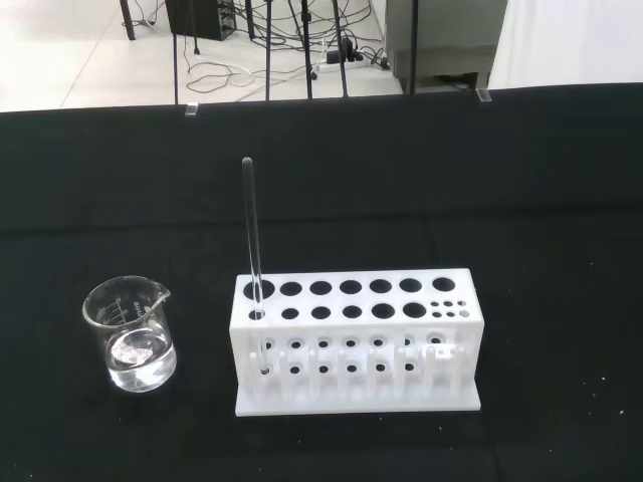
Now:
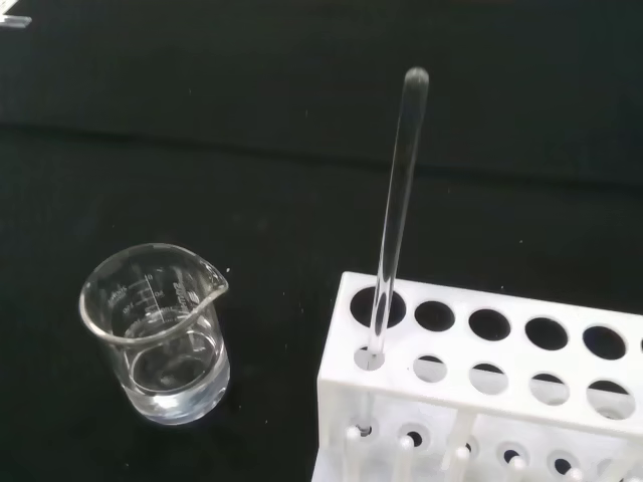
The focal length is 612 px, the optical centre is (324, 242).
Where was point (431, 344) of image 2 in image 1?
[290, 302]
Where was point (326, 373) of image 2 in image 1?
[233, 325]
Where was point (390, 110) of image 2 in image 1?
[261, 187]
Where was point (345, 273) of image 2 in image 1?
[238, 276]
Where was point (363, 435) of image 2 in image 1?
[264, 373]
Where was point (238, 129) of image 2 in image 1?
[156, 212]
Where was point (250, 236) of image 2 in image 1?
[176, 278]
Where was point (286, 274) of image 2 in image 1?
[204, 297]
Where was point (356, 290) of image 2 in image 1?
[245, 283]
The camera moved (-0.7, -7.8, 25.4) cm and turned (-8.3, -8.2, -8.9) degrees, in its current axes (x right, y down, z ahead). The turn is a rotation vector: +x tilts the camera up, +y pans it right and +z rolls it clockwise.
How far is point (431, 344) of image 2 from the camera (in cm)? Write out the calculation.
Same point in image 1: (290, 302)
Lens distortion: small
With the camera's turn undone = (290, 302) rotated by (8.3, 8.2, 8.9) degrees = (376, 214)
Shift in y = 214 - 344 = -130 px
Pixels from centre = 214 - 242 = -28 px
Depth = (focal length × move down - pixels from centre × move ahead) / shift = (612 × (-7.8) - (-28) × 25.4) / (-130) = (-4773.6 - (-711.2)) / (-130) = -4062.4 / (-130) = 31.2 cm
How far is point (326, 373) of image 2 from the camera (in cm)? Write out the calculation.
Same point in image 1: (233, 325)
Lens distortion: small
With the camera's turn undone = (233, 325) rotated by (8.3, 8.2, 8.9) degrees = (317, 228)
Shift in y = 228 - 373 = -145 px
Pixels from centre = 228 - 242 = -14 px
Depth = (focal length × move down - pixels from centre × move ahead) / shift = (612 × (-7.8) - (-14) × 25.4) / (-145) = (-4773.6 - (-355.6)) / (-145) = -4418 / (-145) = 30.5 cm
